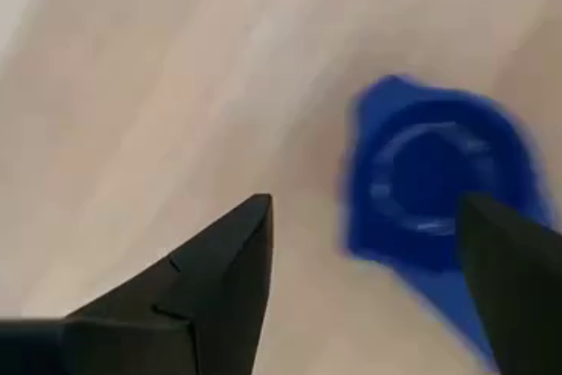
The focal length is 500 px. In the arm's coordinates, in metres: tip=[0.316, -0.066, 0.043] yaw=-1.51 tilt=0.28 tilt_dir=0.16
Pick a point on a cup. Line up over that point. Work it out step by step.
Cup: at (434, 180)
Going straight down, the gripper lands at: (363, 197)
Error right in the picture ≈ 0.019 m
Error up in the picture ≈ 0.005 m
Picture right, in the arm's axes = (cos(yaw), sin(yaw)) = (cos(-1.51), sin(-1.51)) = (0.061, -0.998)
Picture up, in the arm's axes = (-sin(yaw), cos(yaw)) = (0.998, 0.061)
Move = error right * picture right + error up * picture up = 0.019 * (0.061, -0.998) + 0.005 * (0.998, 0.061) = (0.006, -0.019) m
Target = tip + move = (0.316, -0.066) + (0.006, -0.019) = (0.322, -0.085) m
Length of the move = sqrt(0.006^2 + (-0.019)^2) = 0.01992 m
Already lined up (within 0.02 m)? 0.01992 < 0.02, so yes
